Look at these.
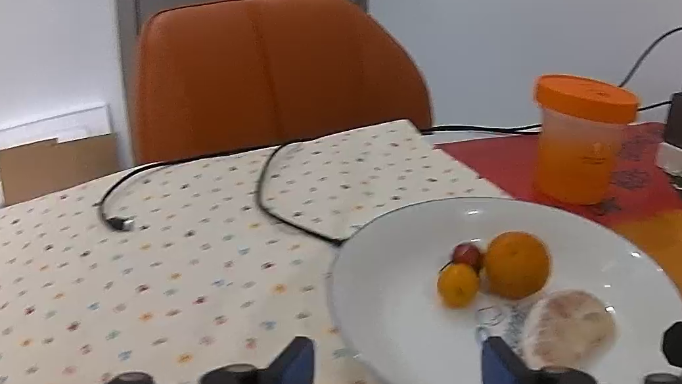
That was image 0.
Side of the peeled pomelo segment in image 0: right.
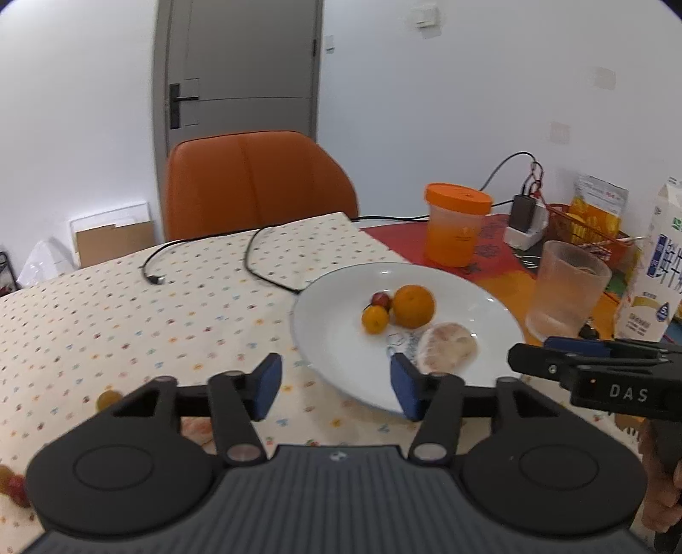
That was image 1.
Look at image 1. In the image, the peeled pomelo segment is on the right.
